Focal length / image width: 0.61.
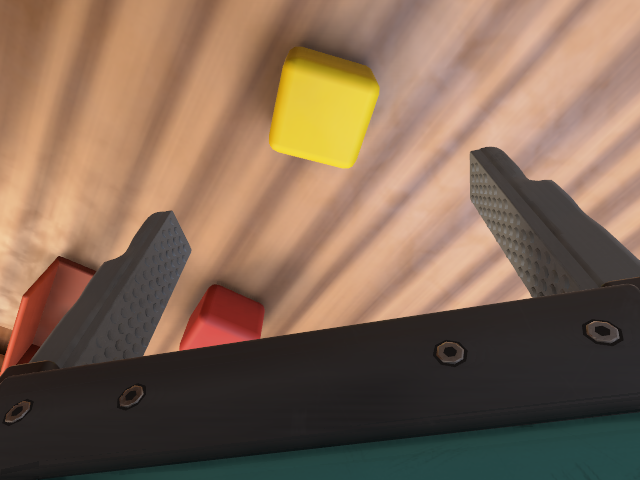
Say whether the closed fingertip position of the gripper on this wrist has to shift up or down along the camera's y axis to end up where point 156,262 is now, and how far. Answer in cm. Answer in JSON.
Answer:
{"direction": "down", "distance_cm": 2.1}

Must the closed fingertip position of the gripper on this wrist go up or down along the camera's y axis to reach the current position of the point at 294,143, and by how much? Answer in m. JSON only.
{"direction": "up", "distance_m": 0.047}

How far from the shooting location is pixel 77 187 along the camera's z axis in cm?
32.7

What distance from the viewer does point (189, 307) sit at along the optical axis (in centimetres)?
40.2

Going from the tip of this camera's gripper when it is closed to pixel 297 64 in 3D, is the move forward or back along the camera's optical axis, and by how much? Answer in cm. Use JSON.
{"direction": "forward", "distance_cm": 7.6}

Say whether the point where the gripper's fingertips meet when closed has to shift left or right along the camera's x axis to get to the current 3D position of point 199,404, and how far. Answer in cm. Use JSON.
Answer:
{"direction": "left", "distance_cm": 1.8}

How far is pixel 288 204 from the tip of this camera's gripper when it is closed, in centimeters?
18.6

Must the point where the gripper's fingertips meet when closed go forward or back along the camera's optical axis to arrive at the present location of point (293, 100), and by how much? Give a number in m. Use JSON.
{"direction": "forward", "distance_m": 0.086}

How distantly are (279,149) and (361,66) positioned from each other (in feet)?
0.25

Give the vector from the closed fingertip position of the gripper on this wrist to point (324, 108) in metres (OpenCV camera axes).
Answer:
(0.003, -0.066, 0.089)

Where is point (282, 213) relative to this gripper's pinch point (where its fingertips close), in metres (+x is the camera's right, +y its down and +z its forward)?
(-0.032, -0.009, 0.188)

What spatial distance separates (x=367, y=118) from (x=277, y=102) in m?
0.06

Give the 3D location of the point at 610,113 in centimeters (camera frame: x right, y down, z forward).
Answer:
(21.2, -9.2, 29.2)

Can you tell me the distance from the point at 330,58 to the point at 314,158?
0.06 metres

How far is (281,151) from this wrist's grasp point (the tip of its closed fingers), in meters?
0.12

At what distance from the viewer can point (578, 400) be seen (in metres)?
0.05

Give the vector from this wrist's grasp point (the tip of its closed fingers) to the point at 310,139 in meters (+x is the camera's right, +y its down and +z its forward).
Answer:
(-0.006, -0.050, 0.099)

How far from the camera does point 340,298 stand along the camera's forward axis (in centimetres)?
39.5

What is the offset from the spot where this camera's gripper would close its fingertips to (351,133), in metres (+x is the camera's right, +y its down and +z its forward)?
(0.020, -0.053, 0.097)

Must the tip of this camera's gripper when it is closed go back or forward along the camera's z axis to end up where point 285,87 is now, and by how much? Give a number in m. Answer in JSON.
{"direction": "forward", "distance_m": 0.083}
